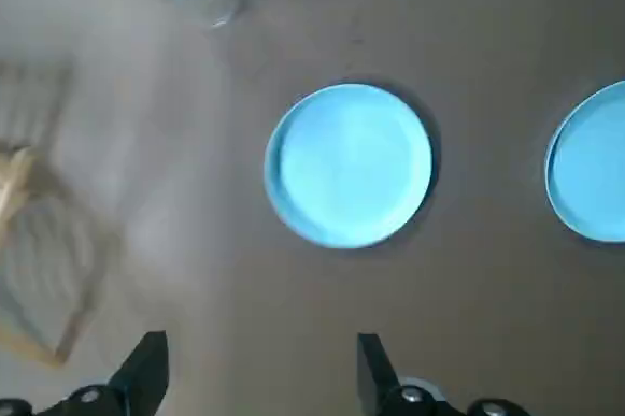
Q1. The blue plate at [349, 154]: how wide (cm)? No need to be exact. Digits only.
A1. 19

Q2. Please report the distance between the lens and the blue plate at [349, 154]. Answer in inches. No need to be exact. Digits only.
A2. 19

